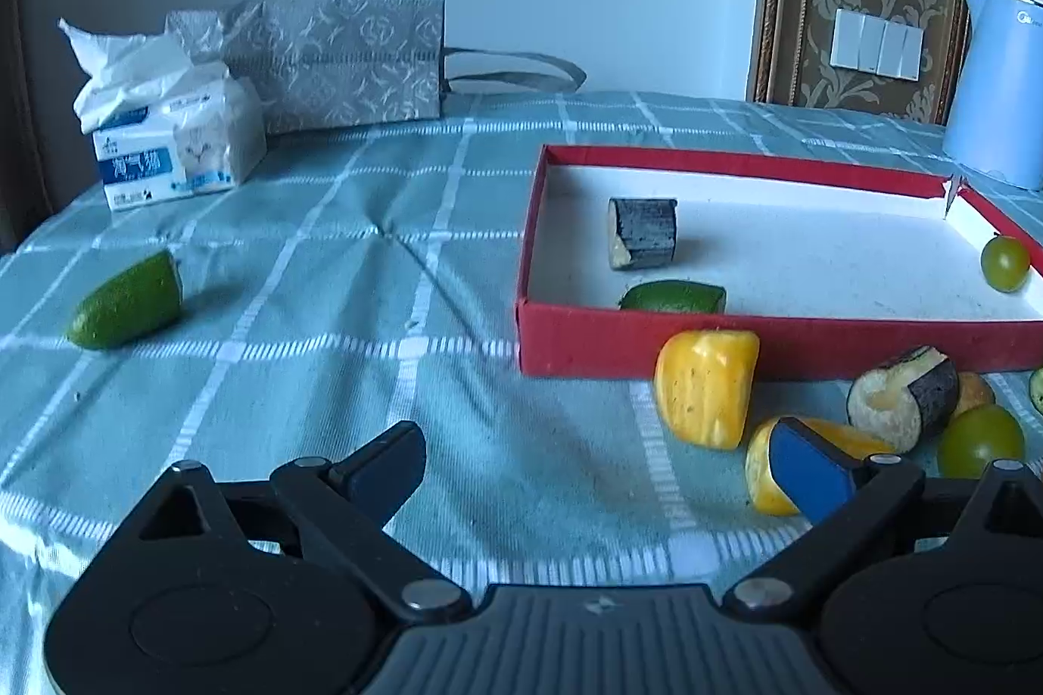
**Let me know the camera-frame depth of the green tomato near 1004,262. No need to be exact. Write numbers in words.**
two hundred eighty-four millimetres

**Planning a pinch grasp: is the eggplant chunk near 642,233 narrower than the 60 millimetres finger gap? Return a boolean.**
true

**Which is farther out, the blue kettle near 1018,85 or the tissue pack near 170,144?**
the blue kettle

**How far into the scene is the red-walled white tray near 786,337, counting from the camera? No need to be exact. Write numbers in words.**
two hundred four millimetres

